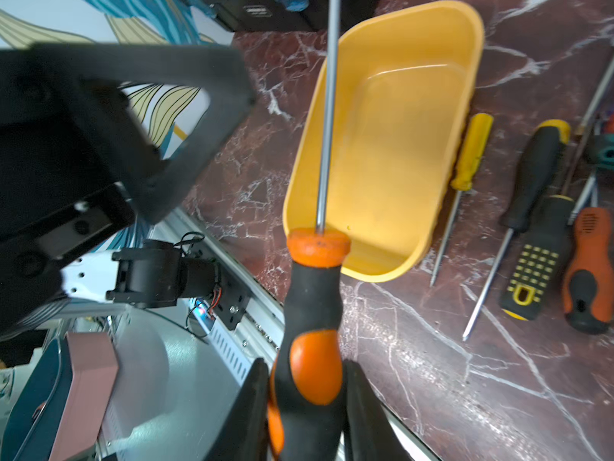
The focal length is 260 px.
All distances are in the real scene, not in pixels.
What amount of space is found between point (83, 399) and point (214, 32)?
0.824 meters

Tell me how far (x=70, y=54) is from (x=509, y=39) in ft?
1.122

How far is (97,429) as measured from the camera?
25.20 inches

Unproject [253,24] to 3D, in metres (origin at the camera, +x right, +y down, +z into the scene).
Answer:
(-0.100, -0.358, 0.480)

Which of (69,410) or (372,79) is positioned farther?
(69,410)

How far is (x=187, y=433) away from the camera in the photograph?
0.451 meters

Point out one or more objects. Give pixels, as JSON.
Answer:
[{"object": "empty yellow storage box", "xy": [464, 80]}, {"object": "orange-and-black screwdriver", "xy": [314, 302]}]

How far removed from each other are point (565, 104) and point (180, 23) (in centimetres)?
66.3

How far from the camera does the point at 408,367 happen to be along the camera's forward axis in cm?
26.1

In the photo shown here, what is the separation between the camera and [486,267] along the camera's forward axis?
23.4 cm

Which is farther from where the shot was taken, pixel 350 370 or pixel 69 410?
pixel 69 410

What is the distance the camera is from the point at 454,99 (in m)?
0.264

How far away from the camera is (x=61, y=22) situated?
43.9 centimetres

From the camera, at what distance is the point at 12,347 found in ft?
3.057

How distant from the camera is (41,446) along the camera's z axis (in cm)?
55.8

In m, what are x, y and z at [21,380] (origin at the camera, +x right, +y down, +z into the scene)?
(-0.981, 0.483, 0.915)

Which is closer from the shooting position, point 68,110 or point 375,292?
point 68,110

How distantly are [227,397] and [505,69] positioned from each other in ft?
1.722
